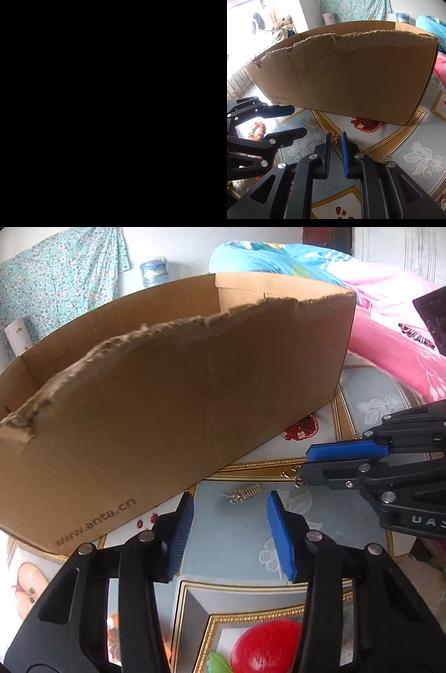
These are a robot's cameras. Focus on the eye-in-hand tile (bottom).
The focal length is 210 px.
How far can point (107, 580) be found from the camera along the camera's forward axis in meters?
0.06

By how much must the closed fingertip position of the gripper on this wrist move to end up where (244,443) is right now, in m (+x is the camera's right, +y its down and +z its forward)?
(0.010, -0.037, 0.019)

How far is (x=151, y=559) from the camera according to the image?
0.229 ft

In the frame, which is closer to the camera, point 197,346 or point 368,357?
point 197,346

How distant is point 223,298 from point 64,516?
315mm

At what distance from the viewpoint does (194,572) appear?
11.3 centimetres

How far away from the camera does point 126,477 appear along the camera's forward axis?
0.11 metres

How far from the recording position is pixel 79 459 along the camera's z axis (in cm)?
8.0

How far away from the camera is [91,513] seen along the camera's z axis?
4.24 inches

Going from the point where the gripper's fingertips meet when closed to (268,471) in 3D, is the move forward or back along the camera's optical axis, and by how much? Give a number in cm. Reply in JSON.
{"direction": "forward", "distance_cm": 2.2}

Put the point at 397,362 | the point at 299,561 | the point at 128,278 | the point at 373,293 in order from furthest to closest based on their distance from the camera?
the point at 128,278
the point at 373,293
the point at 397,362
the point at 299,561

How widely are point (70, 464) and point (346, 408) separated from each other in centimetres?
22.7

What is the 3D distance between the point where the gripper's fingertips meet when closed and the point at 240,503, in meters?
0.01

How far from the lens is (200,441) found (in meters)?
0.12

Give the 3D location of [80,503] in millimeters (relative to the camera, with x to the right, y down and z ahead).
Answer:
(-81, 31, 98)

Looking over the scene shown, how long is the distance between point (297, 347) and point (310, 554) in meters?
0.11

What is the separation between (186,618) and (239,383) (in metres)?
0.14

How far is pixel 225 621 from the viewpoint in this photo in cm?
9.2

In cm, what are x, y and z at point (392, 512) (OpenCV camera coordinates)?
(7.7, 2.9, 7.0)

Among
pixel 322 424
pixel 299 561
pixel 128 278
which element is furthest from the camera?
pixel 128 278

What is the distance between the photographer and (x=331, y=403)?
19.1 cm

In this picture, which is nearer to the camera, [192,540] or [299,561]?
[299,561]

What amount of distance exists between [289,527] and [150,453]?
77 millimetres

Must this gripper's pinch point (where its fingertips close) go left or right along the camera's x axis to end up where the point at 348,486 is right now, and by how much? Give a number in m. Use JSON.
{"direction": "right", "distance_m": 0.069}

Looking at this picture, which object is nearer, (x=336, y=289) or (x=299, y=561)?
(x=299, y=561)

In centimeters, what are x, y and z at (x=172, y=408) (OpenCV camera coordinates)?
(-2.3, -1.9, 9.5)

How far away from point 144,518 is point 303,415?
15.6cm
